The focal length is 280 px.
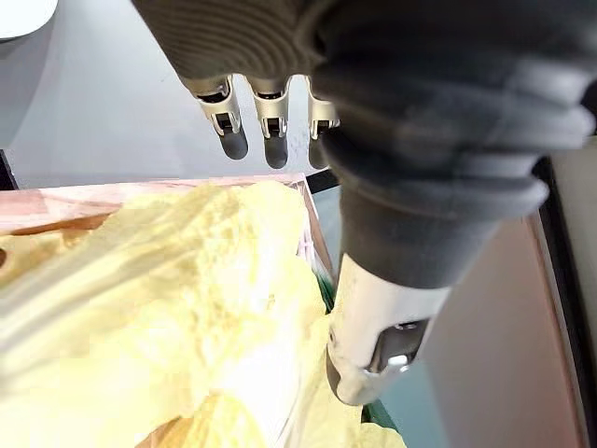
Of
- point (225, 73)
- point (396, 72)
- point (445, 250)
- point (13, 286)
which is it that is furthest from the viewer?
point (13, 286)

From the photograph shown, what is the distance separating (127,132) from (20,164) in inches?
2.15

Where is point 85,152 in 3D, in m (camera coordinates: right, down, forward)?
(-0.125, -0.045, 0.159)

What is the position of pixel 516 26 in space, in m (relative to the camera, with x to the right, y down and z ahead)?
(0.030, -0.029, 0.040)

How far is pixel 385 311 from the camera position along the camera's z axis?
83 mm

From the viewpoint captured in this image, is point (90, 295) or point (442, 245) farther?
point (90, 295)

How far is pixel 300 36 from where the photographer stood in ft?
0.212

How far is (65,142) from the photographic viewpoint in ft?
0.512

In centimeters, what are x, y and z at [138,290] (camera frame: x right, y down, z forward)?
(-7.2, 2.5, 12.1)

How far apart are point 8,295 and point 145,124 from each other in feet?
0.362

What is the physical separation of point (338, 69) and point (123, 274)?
0.419ft

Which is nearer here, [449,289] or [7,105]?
[449,289]

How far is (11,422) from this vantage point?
99 mm

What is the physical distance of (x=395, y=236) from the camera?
0.223 ft

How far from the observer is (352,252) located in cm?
8.2

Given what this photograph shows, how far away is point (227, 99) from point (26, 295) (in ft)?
0.419

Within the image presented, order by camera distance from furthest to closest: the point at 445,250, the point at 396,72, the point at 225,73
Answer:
the point at 225,73
the point at 445,250
the point at 396,72

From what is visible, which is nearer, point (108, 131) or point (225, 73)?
point (225, 73)

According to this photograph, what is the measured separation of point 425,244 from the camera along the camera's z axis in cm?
6.6

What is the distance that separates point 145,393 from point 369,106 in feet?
0.416

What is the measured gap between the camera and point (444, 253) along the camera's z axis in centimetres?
6.9

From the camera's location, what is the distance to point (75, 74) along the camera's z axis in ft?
0.522

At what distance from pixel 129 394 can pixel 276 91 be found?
141 mm
